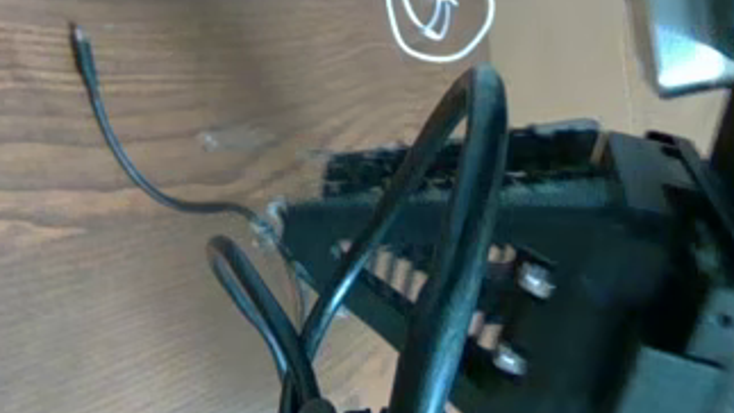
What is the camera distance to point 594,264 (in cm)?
15.5

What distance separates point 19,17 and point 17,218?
0.346ft

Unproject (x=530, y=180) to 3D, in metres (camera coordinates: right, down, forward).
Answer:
(0.040, -0.007, 0.181)

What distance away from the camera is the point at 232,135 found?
0.519 metres

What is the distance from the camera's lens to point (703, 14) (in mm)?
148

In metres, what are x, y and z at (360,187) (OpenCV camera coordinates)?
(-0.002, -0.006, 0.206)

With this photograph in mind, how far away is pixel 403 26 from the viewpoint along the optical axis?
748 mm

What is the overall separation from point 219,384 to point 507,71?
0.589 m

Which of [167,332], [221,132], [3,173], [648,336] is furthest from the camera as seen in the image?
[221,132]

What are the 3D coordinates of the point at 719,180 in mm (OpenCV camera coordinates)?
(83, -6, 173)

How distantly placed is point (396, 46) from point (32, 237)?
44.0cm

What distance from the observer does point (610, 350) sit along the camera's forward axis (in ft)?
0.520

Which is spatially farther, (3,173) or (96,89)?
(96,89)

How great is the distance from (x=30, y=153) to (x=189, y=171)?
11.5cm

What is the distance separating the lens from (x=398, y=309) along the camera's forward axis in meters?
0.179

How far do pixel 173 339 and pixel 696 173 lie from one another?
1.188ft

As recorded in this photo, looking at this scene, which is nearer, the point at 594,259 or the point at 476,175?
the point at 476,175

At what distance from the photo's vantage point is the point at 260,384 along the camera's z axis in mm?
531

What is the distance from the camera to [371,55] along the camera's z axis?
0.692m

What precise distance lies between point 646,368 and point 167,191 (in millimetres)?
367

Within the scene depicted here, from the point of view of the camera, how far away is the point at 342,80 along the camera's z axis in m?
0.646

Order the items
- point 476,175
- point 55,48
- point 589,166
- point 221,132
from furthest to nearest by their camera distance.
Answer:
point 221,132
point 55,48
point 589,166
point 476,175

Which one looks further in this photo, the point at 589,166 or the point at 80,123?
the point at 80,123
